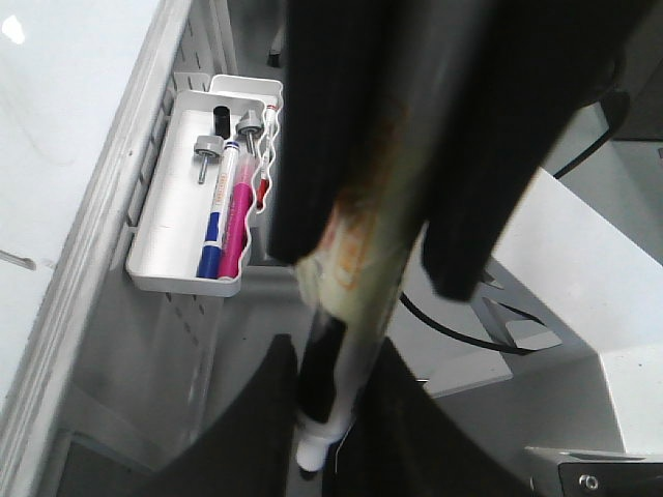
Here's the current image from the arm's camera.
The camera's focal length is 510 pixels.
Query: is the white tray seen at (165, 233) closer than 0.6 m to the camera
Result: Yes.
Query: Is the distance from the camera to the pen seen at (343, 361) smaller than the distance from the camera to the surface at (305, 254)?
Result: No.
Query: Now determine: the surface at (531, 426) or the surface at (47, 312), which is farther from the camera? Reply in plain English.
Result: The surface at (531, 426) is the farther one.
Query: So how far away from us is the surface at (488, 56) in this picture, in meters? A rough figure will do. Reply in plain English.
Result: I'd say 0.06 m.
Query: In this image, which is closer: the surface at (91, 250) or the surface at (580, 343)? Reply in plain English.
Result: The surface at (91, 250), it seems.
Query: Guess how far the surface at (275, 444) is from the lens. Measure in meters. A rough figure will do. Reply in plain English.
Result: Around 0.07 m.
